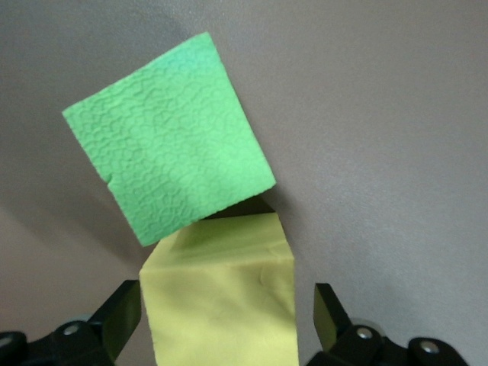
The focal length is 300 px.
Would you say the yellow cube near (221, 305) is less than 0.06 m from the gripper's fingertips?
yep
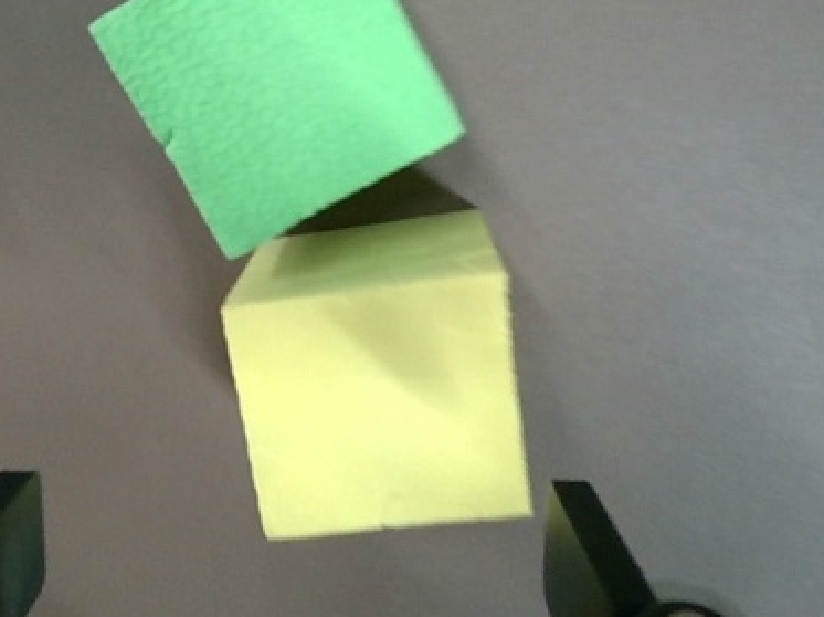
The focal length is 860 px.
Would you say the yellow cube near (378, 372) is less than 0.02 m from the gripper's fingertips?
nope
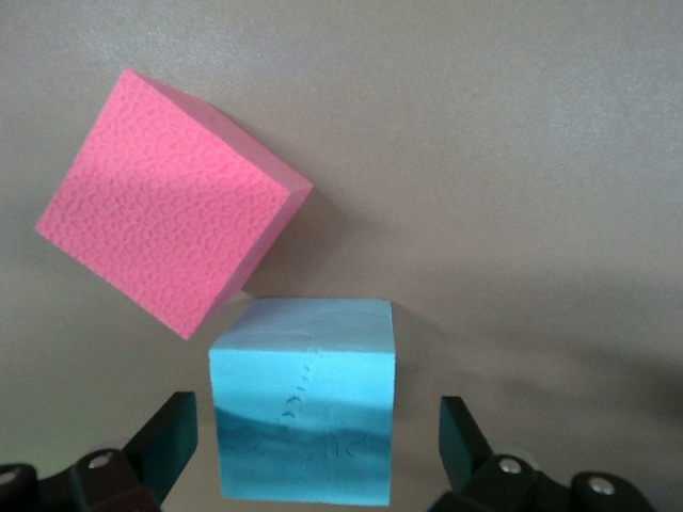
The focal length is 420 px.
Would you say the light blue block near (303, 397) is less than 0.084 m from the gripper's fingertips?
yep
